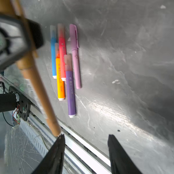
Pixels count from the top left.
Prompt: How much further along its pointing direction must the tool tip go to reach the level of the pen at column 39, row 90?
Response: 1.0 cm.

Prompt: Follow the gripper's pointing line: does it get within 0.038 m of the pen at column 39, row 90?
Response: No.

